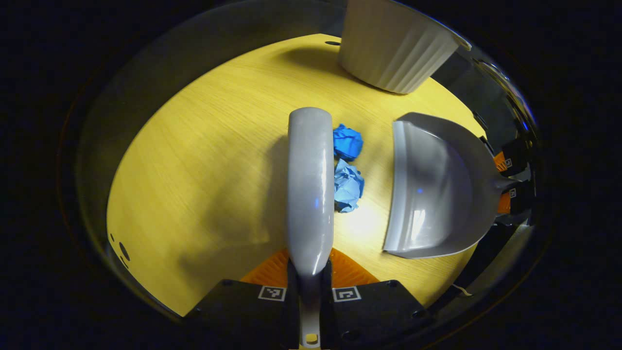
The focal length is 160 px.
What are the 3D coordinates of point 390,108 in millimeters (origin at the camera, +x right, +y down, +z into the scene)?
(127, -124, 198)

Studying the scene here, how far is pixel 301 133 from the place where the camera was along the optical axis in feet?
0.371

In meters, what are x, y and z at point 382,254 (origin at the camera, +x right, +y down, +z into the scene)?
(0.085, 0.103, 0.148)

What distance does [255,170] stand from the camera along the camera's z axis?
0.158 m

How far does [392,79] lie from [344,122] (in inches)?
5.01

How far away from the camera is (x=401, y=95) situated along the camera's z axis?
20.9 centimetres

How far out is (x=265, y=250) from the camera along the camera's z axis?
0.143m

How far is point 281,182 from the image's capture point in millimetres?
159

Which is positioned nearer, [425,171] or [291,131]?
[291,131]

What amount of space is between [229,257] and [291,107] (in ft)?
0.723

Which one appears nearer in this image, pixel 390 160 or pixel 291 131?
pixel 291 131

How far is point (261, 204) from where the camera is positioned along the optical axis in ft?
0.501

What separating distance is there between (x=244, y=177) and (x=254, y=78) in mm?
185

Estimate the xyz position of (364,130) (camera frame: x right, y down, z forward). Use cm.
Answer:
(6.9, -7.0, 18.2)

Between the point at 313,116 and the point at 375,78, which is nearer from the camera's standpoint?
the point at 313,116

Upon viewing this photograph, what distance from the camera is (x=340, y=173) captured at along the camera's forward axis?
14.4cm

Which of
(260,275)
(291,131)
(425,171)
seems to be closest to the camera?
(260,275)

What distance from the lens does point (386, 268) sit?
0.143 m

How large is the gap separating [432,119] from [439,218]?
0.162 meters

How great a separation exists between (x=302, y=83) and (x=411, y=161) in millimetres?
199

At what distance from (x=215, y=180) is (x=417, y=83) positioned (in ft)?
1.110

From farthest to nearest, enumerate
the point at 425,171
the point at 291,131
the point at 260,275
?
the point at 425,171 → the point at 291,131 → the point at 260,275

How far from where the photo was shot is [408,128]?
18.4cm
